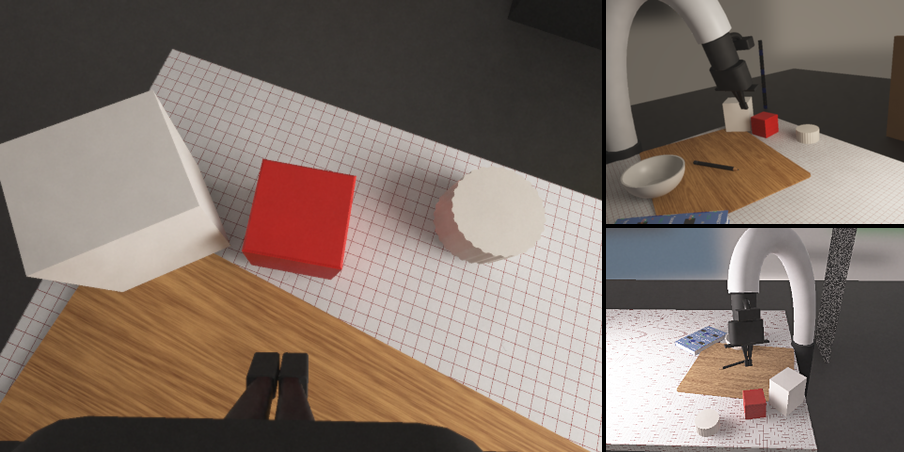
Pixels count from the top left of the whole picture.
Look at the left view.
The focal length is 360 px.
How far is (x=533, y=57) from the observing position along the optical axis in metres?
1.318

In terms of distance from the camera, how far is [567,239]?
24.3 cm

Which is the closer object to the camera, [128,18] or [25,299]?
[25,299]

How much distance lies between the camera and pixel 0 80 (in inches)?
48.29

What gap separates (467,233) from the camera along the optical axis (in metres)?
0.211

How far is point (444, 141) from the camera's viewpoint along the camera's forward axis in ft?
4.011

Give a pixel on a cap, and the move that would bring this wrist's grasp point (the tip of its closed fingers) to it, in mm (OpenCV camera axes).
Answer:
(489, 216), offset (119, -55, 84)

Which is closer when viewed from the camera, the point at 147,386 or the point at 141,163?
the point at 141,163

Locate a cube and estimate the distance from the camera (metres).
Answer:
(299, 219), 0.187 metres

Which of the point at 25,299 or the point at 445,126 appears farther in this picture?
the point at 445,126

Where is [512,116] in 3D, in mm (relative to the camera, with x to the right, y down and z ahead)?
(732, -380, 1255)

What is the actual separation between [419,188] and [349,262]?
0.072 m

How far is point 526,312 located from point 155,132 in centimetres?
23.9

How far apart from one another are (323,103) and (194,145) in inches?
3.83

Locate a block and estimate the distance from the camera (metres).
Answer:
(108, 198), 0.150 metres

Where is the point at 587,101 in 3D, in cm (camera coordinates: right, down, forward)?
(101.3, -44.1, 128.0)

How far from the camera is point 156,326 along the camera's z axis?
21.8 cm

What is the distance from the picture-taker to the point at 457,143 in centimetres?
122.2

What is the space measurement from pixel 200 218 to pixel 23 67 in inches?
59.25

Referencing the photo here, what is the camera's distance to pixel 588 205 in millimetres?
249
